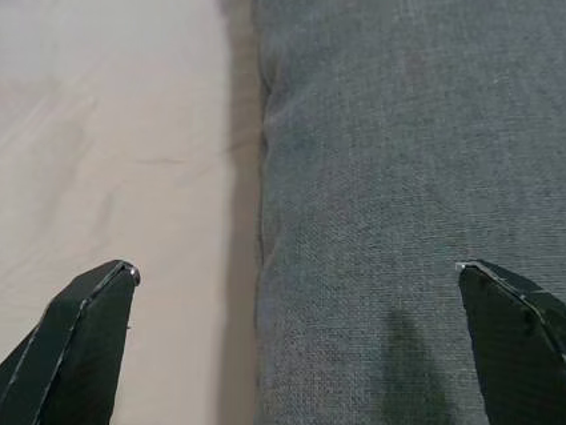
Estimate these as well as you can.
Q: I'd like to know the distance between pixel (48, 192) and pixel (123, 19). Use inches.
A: 6.8
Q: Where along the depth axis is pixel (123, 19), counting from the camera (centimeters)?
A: 41.3
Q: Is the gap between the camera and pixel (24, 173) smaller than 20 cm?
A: No.
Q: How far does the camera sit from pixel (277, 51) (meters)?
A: 0.244
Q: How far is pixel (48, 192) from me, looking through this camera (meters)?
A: 0.307
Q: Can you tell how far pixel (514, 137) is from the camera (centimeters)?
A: 16.3
